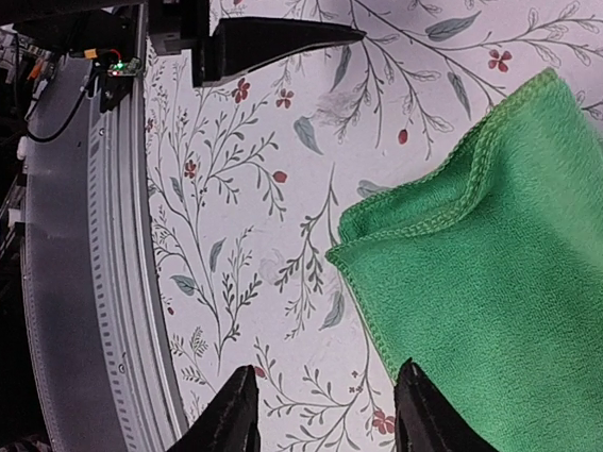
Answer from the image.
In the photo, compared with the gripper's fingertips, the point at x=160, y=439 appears lower.
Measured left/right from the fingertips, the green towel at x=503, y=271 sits 0.080 m right.
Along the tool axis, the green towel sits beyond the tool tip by 0.055 m.
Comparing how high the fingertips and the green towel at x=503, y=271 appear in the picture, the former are lower.
